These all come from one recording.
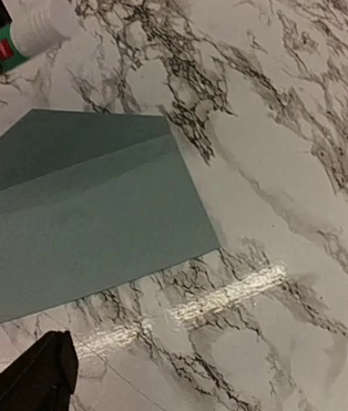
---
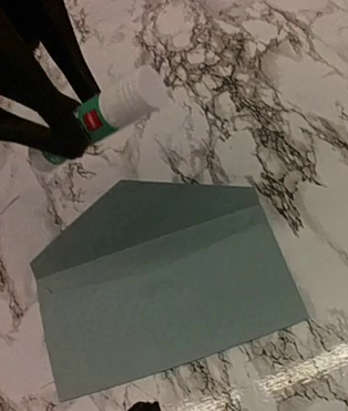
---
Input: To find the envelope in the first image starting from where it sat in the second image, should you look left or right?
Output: Left
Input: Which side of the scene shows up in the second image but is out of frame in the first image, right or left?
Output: Left
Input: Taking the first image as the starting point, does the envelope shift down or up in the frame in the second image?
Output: Down
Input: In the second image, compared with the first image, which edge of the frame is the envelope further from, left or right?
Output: Left
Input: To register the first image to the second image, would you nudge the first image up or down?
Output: Down
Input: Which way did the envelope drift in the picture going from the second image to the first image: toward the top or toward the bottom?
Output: Toward the top
